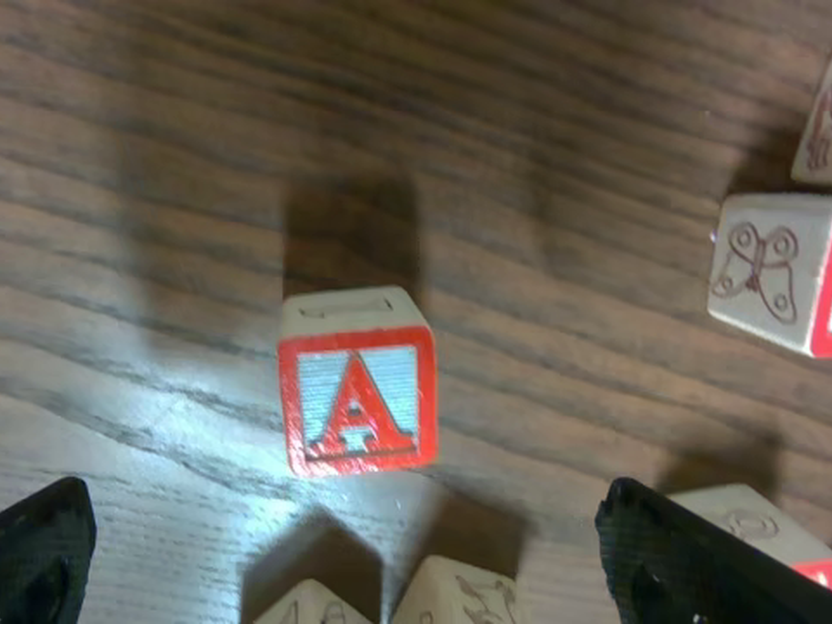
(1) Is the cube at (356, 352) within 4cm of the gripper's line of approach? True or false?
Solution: true
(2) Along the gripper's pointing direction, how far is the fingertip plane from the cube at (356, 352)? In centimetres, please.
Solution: roughly 2.0cm
